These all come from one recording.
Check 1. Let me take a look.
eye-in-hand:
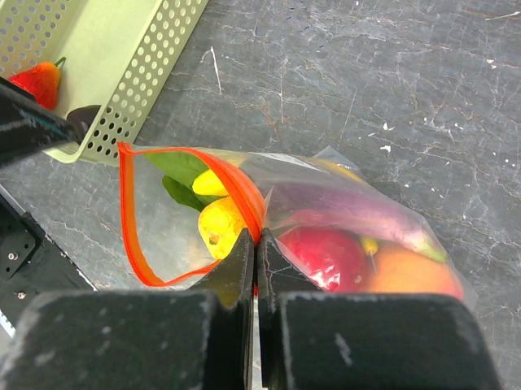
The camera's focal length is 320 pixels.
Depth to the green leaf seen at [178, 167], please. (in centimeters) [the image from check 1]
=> 28 cm
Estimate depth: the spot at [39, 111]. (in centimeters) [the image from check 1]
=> 21 cm
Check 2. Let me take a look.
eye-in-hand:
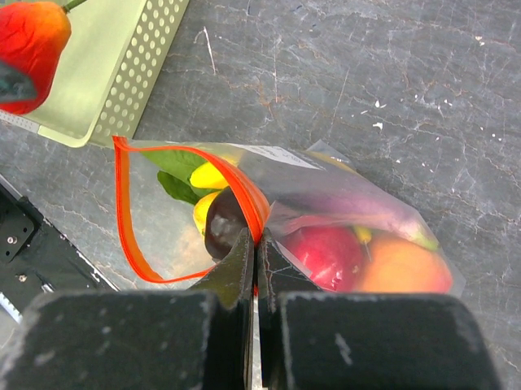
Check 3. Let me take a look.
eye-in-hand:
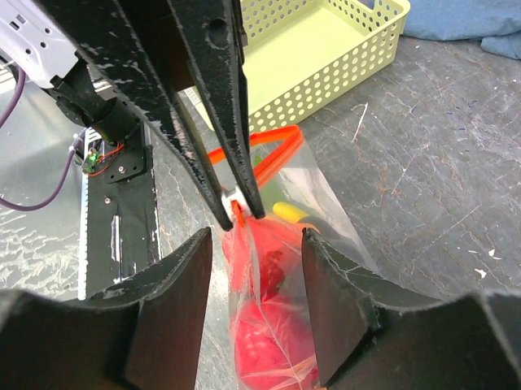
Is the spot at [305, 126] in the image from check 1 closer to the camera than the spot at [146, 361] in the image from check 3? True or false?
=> False
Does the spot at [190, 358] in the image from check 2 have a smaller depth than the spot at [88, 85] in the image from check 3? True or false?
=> True
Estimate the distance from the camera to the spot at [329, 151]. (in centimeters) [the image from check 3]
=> 43 cm
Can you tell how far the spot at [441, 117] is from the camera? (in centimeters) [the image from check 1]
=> 34 cm
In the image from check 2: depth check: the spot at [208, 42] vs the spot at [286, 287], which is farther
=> The spot at [208, 42]
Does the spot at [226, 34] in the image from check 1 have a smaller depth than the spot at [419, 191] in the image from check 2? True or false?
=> False
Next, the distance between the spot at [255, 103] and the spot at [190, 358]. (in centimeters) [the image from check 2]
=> 38 cm
